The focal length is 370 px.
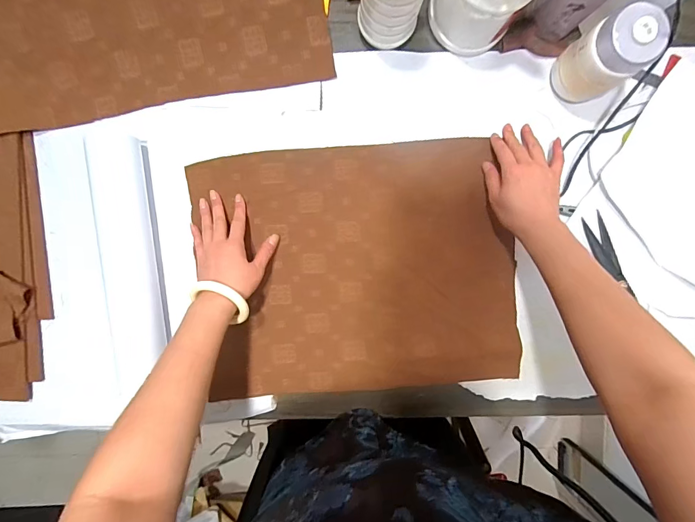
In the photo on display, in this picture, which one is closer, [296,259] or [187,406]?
[187,406]

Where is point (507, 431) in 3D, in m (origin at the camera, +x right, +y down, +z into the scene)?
(0.570, 0.606, 1.322)

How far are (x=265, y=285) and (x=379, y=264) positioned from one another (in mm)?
176

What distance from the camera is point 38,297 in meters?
0.550

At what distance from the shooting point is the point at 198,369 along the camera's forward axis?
0.392m

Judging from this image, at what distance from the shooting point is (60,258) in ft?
1.845

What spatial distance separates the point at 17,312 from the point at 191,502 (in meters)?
0.950

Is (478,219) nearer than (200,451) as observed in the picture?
Yes

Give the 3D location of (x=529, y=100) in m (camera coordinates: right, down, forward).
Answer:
(0.265, -0.232, 0.541)

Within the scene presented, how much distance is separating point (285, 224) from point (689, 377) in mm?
471

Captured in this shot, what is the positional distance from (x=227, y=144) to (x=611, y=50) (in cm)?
49.8

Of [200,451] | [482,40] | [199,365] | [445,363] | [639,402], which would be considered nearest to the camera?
[639,402]

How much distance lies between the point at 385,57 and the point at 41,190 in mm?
535

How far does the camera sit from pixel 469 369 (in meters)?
0.573

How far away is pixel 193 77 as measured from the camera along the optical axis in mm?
535

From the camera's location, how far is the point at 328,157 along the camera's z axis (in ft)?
1.764

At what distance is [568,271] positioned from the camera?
42.0 cm

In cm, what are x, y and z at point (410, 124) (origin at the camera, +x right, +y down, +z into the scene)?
(9.4, -20.2, 55.0)

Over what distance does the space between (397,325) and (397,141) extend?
0.915 ft

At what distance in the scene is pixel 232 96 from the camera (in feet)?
1.760

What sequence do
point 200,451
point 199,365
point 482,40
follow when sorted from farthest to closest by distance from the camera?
point 200,451, point 482,40, point 199,365

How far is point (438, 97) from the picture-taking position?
541 millimetres

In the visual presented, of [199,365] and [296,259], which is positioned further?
[296,259]
